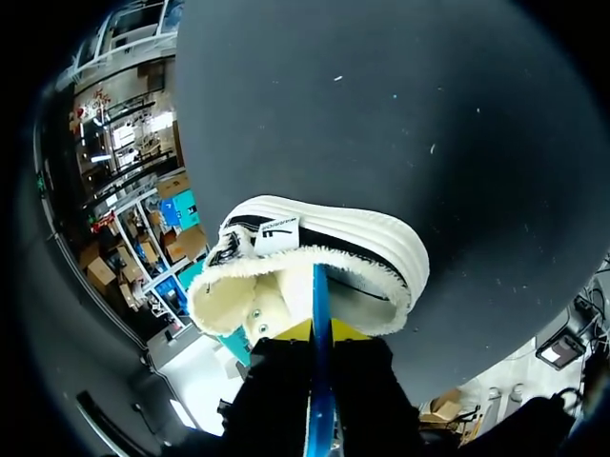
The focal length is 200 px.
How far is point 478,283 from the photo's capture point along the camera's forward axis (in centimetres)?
10.3

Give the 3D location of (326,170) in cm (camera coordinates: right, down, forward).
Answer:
(0.6, -5.6, 14.8)

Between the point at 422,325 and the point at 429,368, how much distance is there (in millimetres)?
82

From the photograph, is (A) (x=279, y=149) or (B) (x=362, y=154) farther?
(A) (x=279, y=149)

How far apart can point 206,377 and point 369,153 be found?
4.099m

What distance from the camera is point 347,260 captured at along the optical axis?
0.351 ft

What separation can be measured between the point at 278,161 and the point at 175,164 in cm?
281.3

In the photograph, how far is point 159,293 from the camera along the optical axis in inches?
93.39

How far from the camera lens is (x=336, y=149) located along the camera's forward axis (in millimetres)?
132

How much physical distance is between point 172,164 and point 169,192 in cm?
134.4

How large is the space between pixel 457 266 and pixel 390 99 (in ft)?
0.372

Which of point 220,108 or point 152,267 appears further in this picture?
point 152,267

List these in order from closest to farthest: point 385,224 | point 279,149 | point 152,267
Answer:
point 385,224 → point 279,149 → point 152,267

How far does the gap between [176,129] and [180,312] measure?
3244mm

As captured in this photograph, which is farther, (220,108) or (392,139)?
(220,108)

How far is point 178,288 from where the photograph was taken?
2569 mm

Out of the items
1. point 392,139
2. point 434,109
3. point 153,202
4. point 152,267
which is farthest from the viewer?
point 152,267

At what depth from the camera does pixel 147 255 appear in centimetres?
192.0

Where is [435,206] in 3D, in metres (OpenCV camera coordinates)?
(0.070, -0.022, 0.105)

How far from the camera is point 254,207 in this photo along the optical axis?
0.651 feet

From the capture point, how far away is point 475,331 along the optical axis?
4.60 inches

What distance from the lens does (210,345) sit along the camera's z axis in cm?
311.3

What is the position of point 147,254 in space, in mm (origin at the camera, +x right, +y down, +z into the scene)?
(-2247, 150, 1917)
